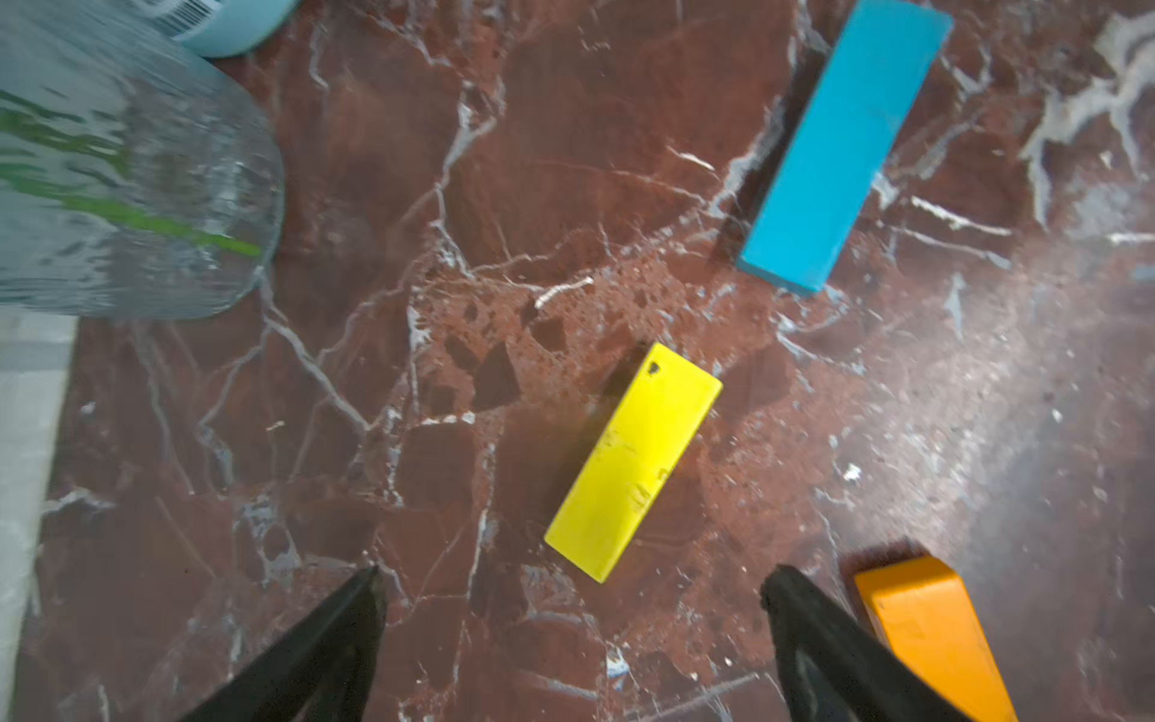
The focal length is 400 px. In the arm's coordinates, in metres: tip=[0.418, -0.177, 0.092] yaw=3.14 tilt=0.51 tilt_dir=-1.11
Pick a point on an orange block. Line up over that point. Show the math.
Orange block: pixel (925, 638)
Where the gripper would land: (616, 492)
Error right in the image ~ 0.105 m
Error up in the image ~ -0.040 m
Image right, in the arm's axes = (cos(yaw), sin(yaw)) = (cos(3.14), sin(3.14)) = (-1.000, 0.002)
Image up, in the arm's axes = (-sin(yaw), cos(yaw)) = (-0.002, -1.000)
Move = error right * image right + error up * image up = 0.105 * (-1.000, 0.002) + (-0.040) * (-0.002, -1.000) = (-0.105, 0.040) m
Goal = tip + move = (0.418, -0.177) + (-0.105, 0.040) = (0.313, -0.137) m
Length of the move = sqrt((-0.105)**2 + 0.040**2) = 0.112 m
Already lined up (within 0.02 m)? 0.112 >= 0.02, so no
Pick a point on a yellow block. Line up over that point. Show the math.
Yellow block: pixel (635, 462)
Where the gripper would land: (616, 492)
Error right in the image ~ 0.007 m
Error up in the image ~ 0.012 m
Image right, in the arm's axes = (cos(yaw), sin(yaw)) = (cos(3.14), sin(3.14)) = (-1.000, 0.002)
Image up, in the arm's axes = (-sin(yaw), cos(yaw)) = (-0.002, -1.000)
Move = error right * image right + error up * image up = 0.007 * (-1.000, 0.002) + 0.012 * (-0.002, -1.000) = (-0.007, -0.012) m
Goal = tip + move = (0.418, -0.177) + (-0.007, -0.012) = (0.411, -0.189) m
Length of the move = sqrt((-0.007)**2 + (-0.012)**2) = 0.014 m
Already lined up (within 0.02 m)? 0.014 < 0.02, so yes
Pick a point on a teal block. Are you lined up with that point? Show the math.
Teal block: pixel (838, 149)
Where the gripper would land: (616, 492)
Error right in the image ~ 0.077 m
Error up in the image ~ 0.116 m
Image right, in the arm's axes = (cos(yaw), sin(yaw)) = (cos(3.14), sin(3.14)) = (-1.000, 0.002)
Image up, in the arm's axes = (-sin(yaw), cos(yaw)) = (-0.002, -1.000)
Move = error right * image right + error up * image up = 0.077 * (-1.000, 0.002) + 0.116 * (-0.002, -1.000) = (-0.077, -0.116) m
Goal = tip + move = (0.418, -0.177) + (-0.077, -0.116) = (0.341, -0.293) m
Length of the move = sqrt((-0.077)**2 + (-0.116)**2) = 0.139 m
Lined up (within 0.02 m)? 0.139 >= 0.02, so no
